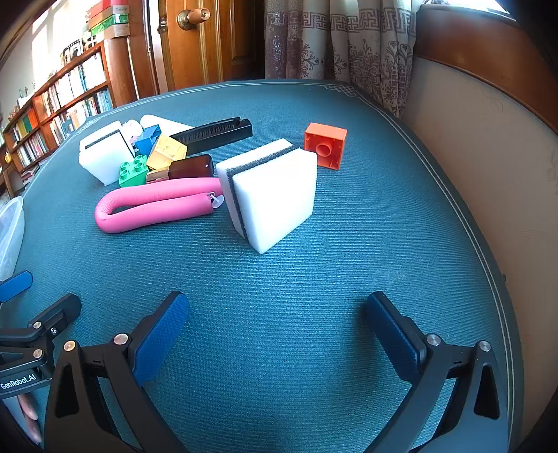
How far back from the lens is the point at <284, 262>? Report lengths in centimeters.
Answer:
12.2 cm
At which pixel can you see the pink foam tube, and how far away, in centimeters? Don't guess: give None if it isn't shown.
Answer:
<157, 206>, 13.0 cm
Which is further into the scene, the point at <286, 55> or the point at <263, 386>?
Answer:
the point at <286, 55>
